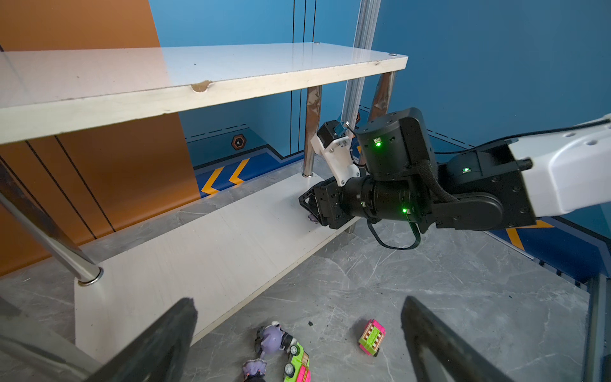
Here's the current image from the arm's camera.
Along the gripper frame's vertical axis, how far is the green car @ <296, 369> from where the gripper points? Give it in millimeters. Leave out the unit. Use signs: + is down.

255

Test item: indicate whether the purple figurine @ <272, 341> is located left or right of the gripper.

left

How far forward of the tool tip is the green car @ <296, 369>, along the tool axis? Give it in millimeters. Leave out the unit.

97

Tell me whether the hand should shift up or down, as the wrist camera sees it, to point at the purple figurine @ <272, 341>.

down

